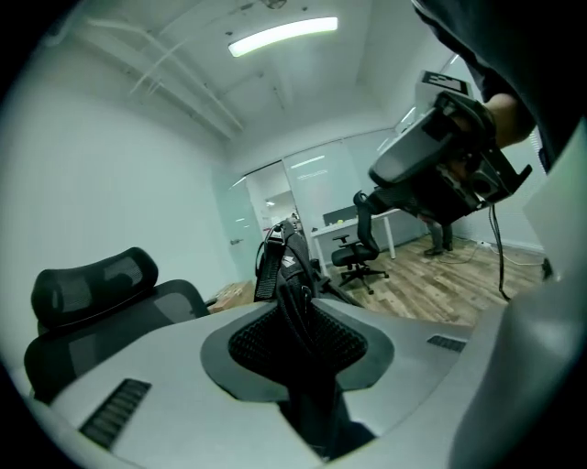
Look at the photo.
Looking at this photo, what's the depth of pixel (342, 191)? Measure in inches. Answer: Around 105.9 in.
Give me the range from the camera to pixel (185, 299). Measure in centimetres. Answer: Around 33.9 cm.
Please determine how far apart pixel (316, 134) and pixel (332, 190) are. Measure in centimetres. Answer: Around 131.4 cm.
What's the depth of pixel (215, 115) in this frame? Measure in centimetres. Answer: Around 212.0 cm.
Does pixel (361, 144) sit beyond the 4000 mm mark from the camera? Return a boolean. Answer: False
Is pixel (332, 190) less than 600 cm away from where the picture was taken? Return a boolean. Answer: True
